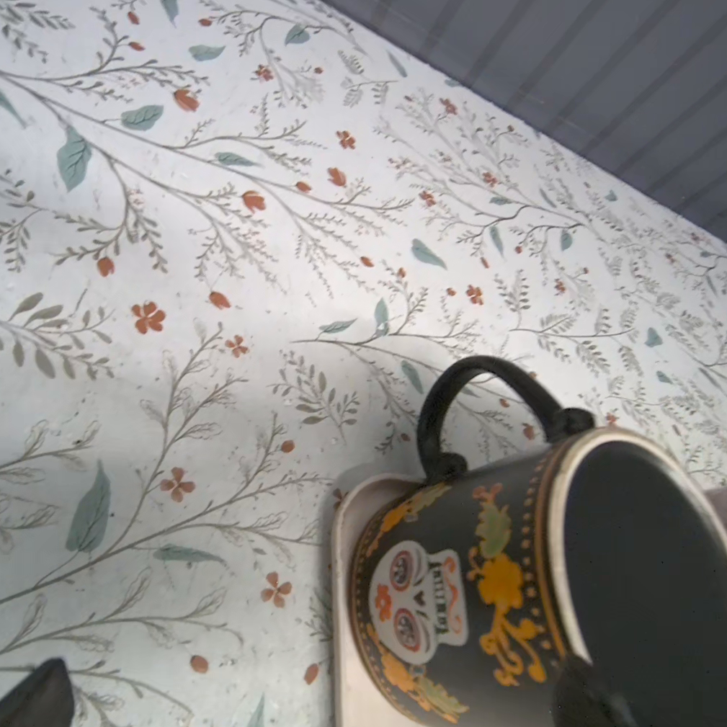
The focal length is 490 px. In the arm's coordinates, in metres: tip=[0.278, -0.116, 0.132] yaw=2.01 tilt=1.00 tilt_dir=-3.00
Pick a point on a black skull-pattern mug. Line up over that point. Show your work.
Black skull-pattern mug: at (544, 556)
Going straight down, the gripper lands at: (181, 682)
Error right in the image ≈ 0.074 m
Error up in the image ≈ 0.029 m
Image right, in the arm's axes = (cos(yaw), sin(yaw)) = (cos(2.01), sin(2.01)) = (-0.425, 0.905)
Image up, in the arm's axes = (-sin(yaw), cos(yaw)) = (-0.905, -0.425)
Move = error right × image right + error up × image up = 0.074 × (-0.425, 0.905) + 0.029 × (-0.905, -0.425) = (-0.058, 0.055) m
Goal = tip + move = (0.278, -0.116) + (-0.058, 0.055) = (0.220, -0.061) m
Length of the move = √((-0.058)² + 0.055²) = 0.080 m
Lined up to begin with (within 0.02 m)? 0.080 ≥ 0.02, so no
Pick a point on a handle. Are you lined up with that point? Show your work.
Handle: at (563, 421)
Going straight down, the gripper lands at: (181, 682)
Error right in the image ≈ 0.112 m
Error up in the image ≈ 0.080 m
Image right, in the arm's axes = (cos(yaw), sin(yaw)) = (cos(2.01), sin(2.01)) = (-0.425, 0.905)
Image up, in the arm's axes = (-sin(yaw), cos(yaw)) = (-0.905, -0.425)
Move = error right × image right + error up × image up = 0.112 × (-0.425, 0.905) + 0.080 × (-0.905, -0.425) = (-0.120, 0.067) m
Goal = tip + move = (0.278, -0.116) + (-0.120, 0.067) = (0.158, -0.049) m
Length of the move = √((-0.120)² + 0.067²) = 0.137 m
Lined up (within 0.02 m)? 0.137 ≥ 0.02, so no
